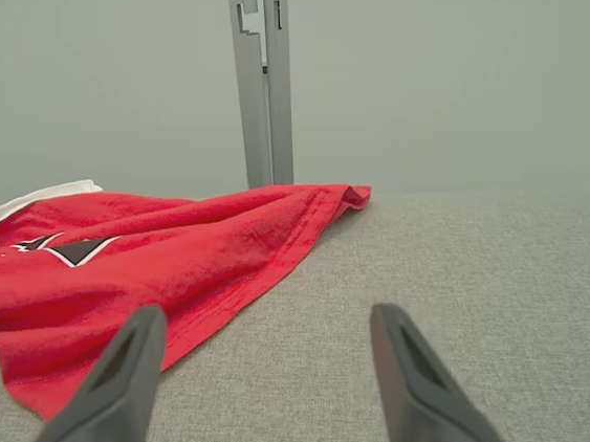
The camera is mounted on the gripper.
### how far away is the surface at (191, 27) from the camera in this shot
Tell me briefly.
Close to 72.7 cm.

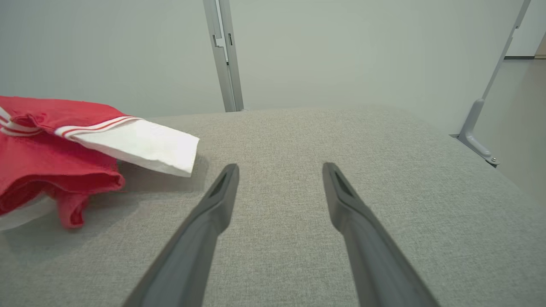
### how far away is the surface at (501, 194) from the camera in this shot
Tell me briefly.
Close to 24.4 cm.

